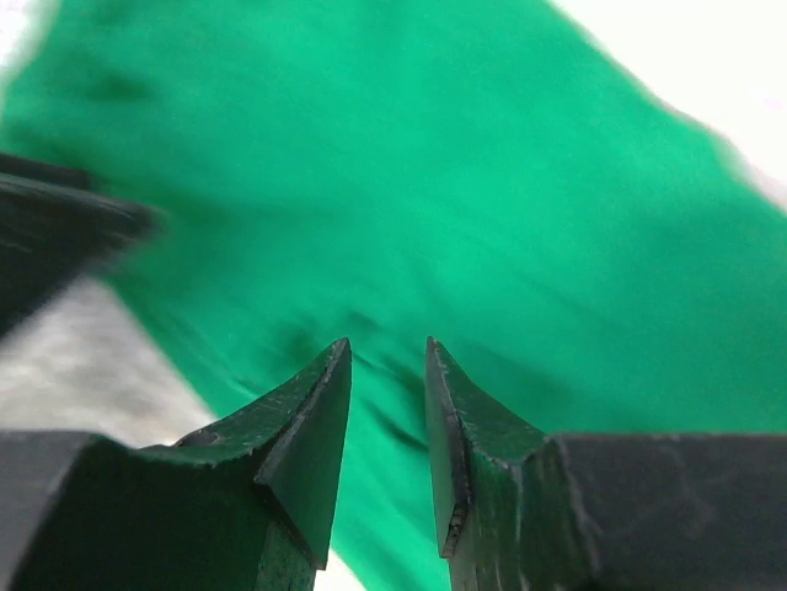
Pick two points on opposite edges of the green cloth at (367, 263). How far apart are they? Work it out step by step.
Actual span ≈ 21.5 cm
Edge pixels: (208, 402), (604, 58)
Span in pixels = √((604 − 208)² + (402 − 58)²) = 525 px
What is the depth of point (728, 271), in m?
0.15
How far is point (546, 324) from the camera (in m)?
0.17
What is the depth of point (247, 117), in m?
0.20
